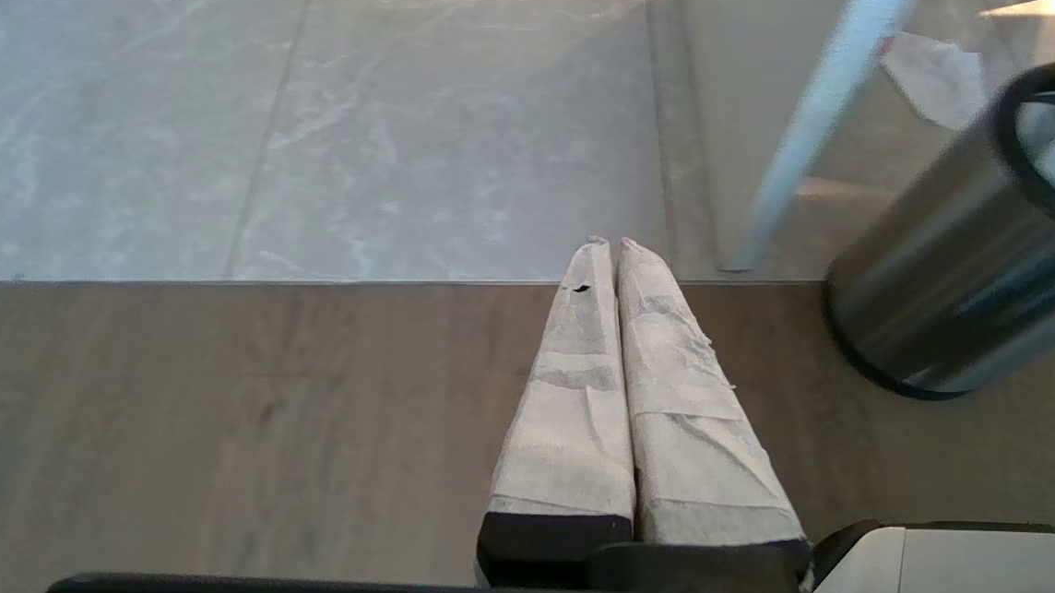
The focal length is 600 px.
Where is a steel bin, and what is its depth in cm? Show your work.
Pixel: (961, 291)
Endpoints: (942, 152), (1053, 346)
Apparent span = sqrt((1053 - 942)^2 + (346 - 152)^2) = 224 px
Real span: about 22.3 cm
Distance = focal length * real span / apparent span = 600 * 22.3 / 224 = 59.7 cm
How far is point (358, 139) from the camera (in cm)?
92.5
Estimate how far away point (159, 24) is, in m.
1.041
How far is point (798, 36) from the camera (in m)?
0.543
